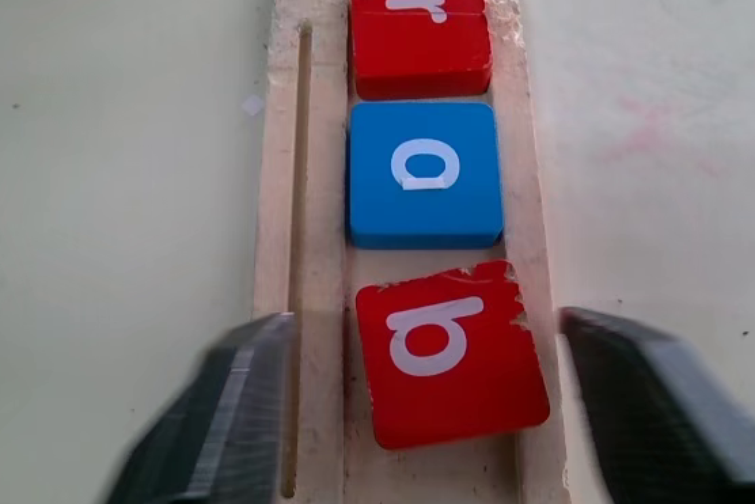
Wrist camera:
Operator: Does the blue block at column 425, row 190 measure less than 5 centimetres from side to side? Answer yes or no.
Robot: yes
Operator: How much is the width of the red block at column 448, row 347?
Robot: 3.1 centimetres
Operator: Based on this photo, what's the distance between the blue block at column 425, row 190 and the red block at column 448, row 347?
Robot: 3.3 centimetres
